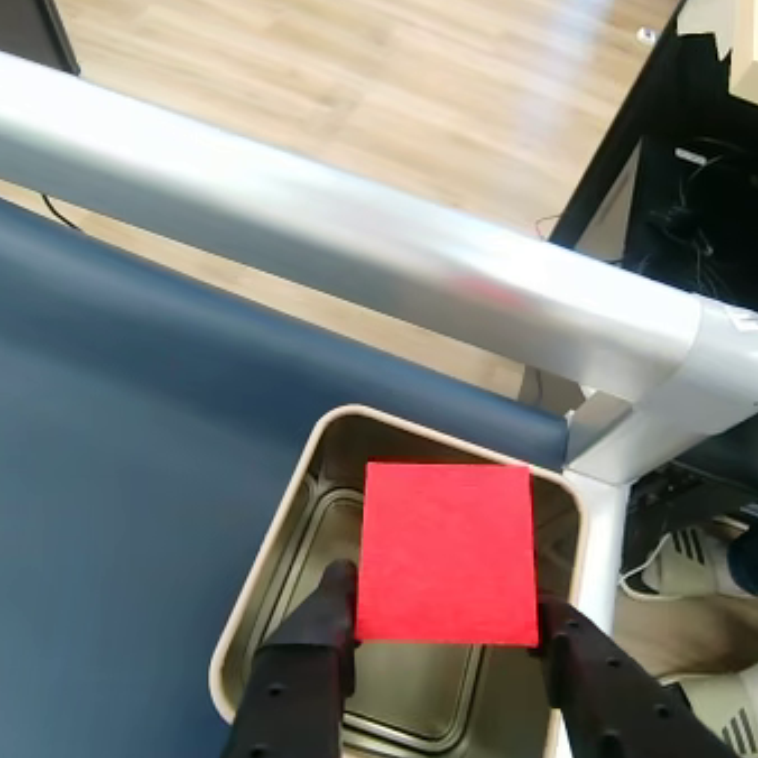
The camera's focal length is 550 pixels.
I need the width of the red cube.
Roughly 3.8 cm
Looking at this photo, what's the depth of the red cube?
Roughly 12.0 cm
Taking depth into account, what's the distance between the white metal rail @ (279, 207) and the red cube @ (449, 548)?
Roughly 11.7 cm
